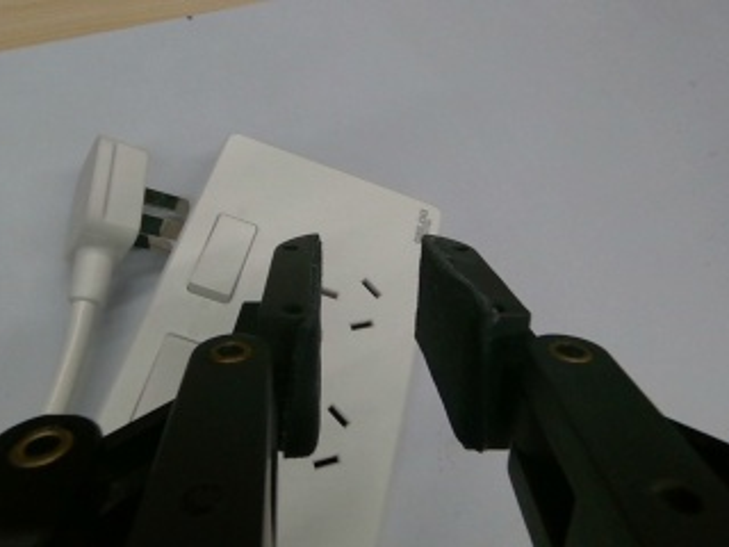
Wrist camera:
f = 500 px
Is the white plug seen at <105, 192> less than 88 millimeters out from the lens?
no
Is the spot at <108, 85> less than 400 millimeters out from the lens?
yes
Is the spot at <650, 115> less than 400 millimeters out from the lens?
yes
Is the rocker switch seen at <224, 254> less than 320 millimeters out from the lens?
yes
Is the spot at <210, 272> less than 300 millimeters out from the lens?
yes
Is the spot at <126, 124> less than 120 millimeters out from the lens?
no
